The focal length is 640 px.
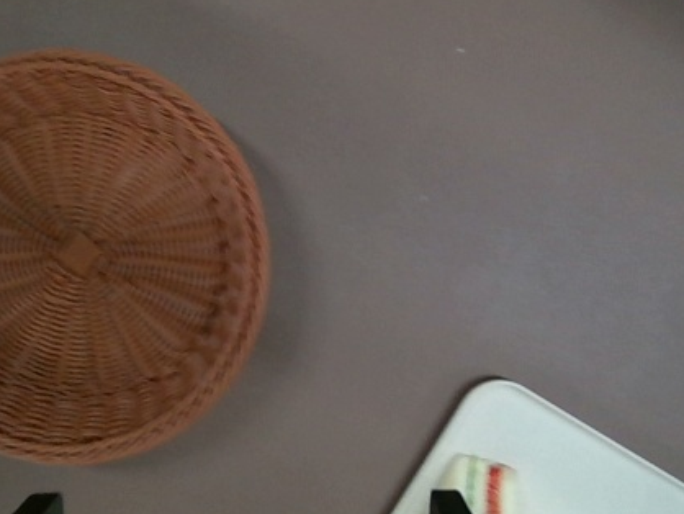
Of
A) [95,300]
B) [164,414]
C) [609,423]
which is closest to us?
[164,414]

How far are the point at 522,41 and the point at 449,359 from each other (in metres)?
0.26

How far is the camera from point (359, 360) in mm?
515

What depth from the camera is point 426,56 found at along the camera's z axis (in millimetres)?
501

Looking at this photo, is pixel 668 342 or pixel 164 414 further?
pixel 668 342

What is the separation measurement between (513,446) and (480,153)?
240 millimetres

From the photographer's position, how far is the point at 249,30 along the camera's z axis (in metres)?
0.49

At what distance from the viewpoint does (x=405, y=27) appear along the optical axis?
1.638ft

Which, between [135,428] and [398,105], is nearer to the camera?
[135,428]

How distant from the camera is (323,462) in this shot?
519 mm

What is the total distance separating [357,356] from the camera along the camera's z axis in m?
0.51

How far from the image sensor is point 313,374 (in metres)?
0.51

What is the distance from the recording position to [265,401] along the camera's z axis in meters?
0.51

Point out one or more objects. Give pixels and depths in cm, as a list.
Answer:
- sandwich (481, 495): 52.2 cm
- round reddish-brown wicker basket (64, 259): 48.9 cm

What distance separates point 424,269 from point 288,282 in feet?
0.36

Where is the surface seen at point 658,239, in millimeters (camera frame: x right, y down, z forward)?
(258, -14, 516)

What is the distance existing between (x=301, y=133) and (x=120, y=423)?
26.0cm

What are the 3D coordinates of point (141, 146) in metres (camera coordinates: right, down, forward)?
(-0.153, -0.084, 0.482)
